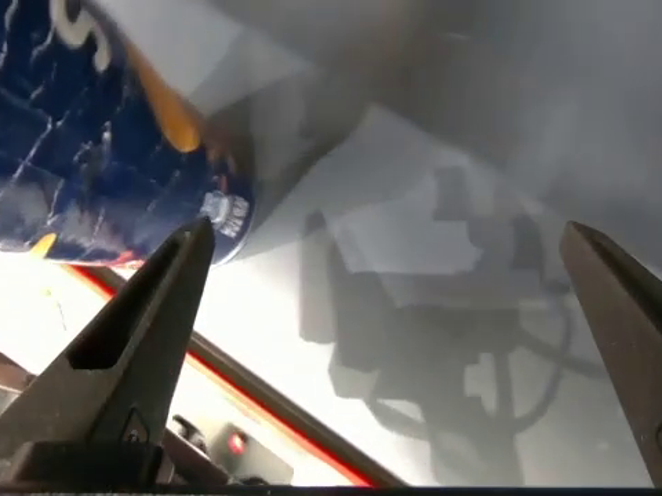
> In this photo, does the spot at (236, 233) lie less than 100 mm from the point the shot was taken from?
No
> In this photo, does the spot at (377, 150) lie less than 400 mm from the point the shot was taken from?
Yes
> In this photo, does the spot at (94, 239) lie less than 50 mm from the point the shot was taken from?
No
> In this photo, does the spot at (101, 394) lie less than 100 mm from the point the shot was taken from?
Yes
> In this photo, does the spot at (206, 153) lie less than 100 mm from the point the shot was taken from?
No
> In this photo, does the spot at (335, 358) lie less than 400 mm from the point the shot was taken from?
Yes
